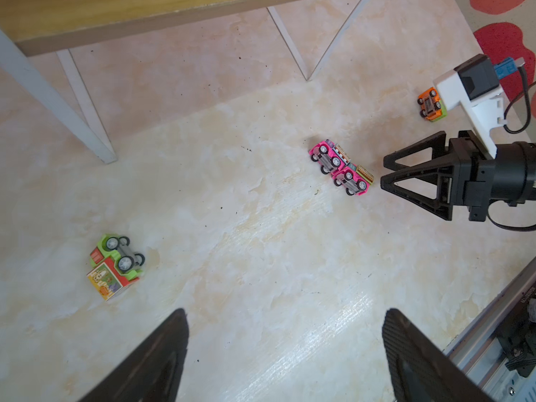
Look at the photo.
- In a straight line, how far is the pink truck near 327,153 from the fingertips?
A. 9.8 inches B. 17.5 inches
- A
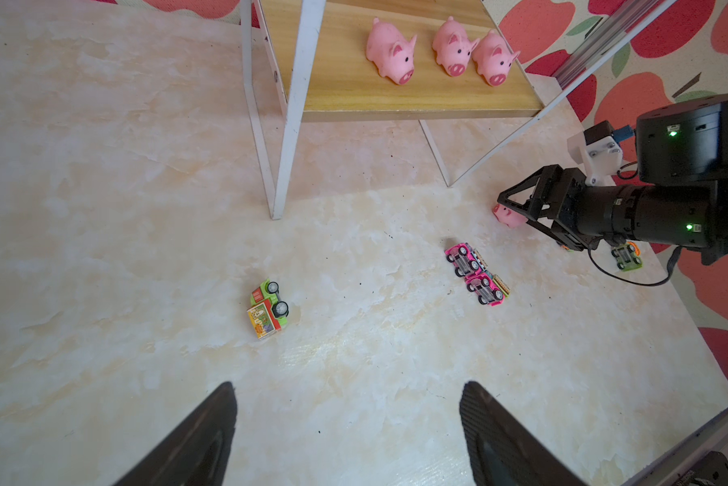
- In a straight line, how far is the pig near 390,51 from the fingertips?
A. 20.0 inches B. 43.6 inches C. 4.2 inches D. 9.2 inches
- D
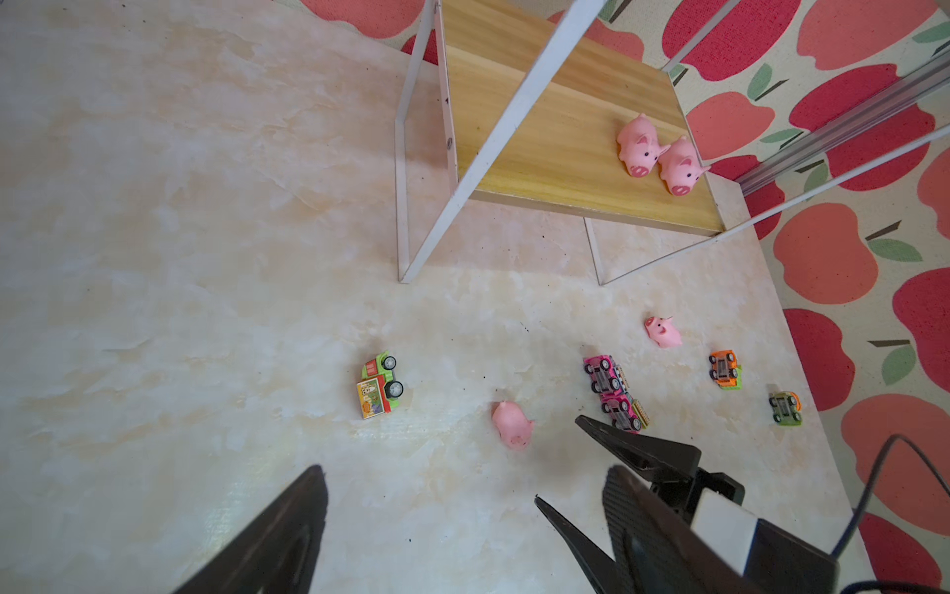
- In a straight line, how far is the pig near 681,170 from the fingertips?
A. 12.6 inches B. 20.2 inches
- A
